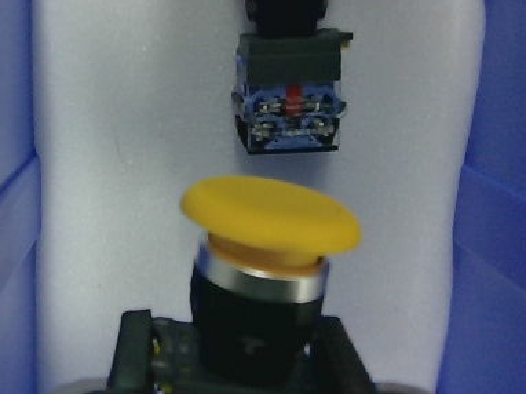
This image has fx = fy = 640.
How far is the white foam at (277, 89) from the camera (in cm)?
24.7
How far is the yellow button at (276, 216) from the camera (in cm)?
14.4
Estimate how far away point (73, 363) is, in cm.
26.4
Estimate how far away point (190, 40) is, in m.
0.243
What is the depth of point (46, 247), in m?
0.255
